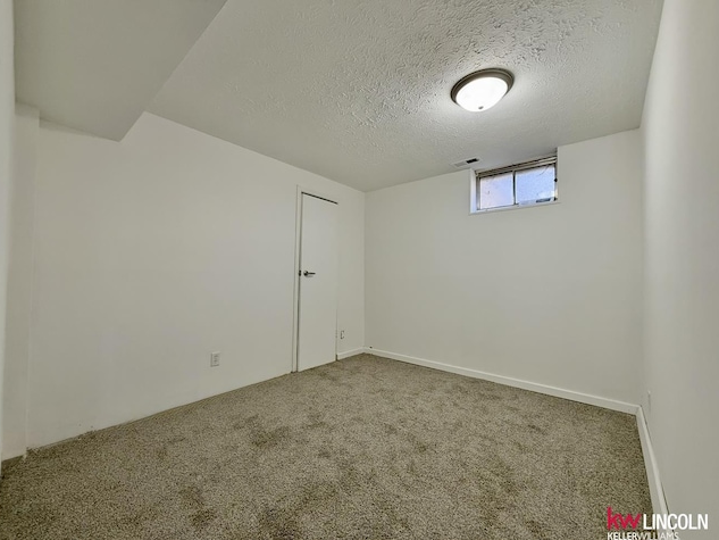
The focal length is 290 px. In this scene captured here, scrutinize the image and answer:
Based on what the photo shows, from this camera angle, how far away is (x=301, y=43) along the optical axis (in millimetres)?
1576

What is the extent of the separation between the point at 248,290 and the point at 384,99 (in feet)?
6.87

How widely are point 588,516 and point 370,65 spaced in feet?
8.43

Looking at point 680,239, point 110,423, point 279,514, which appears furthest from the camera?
point 110,423

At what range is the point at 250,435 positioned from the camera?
1.97m

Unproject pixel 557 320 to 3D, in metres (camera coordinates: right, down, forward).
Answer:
(1.88, 0.48, 2.77)

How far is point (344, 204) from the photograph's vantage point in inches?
159

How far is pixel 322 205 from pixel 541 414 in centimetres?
308

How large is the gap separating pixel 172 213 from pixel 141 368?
1247 mm

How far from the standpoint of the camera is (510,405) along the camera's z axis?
2.51 m

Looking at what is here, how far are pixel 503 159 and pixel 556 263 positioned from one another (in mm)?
1198

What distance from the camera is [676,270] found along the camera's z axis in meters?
1.18

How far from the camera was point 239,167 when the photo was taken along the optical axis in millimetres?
2844

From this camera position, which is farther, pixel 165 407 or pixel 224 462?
pixel 165 407

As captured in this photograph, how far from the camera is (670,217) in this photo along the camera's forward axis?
4.28ft

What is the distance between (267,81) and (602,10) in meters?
1.81

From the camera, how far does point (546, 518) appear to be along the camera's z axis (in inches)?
51.8

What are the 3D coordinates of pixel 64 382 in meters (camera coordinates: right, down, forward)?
(-1.94, 0.74, 1.89)

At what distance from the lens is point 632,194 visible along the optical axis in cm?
245

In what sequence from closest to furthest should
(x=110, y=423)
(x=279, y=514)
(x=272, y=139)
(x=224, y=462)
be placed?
(x=279, y=514) < (x=224, y=462) < (x=110, y=423) < (x=272, y=139)

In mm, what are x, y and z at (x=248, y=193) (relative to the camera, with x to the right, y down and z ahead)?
(-1126, -767, 2919)

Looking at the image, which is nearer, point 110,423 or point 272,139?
point 110,423

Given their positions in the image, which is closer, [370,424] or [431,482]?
[431,482]
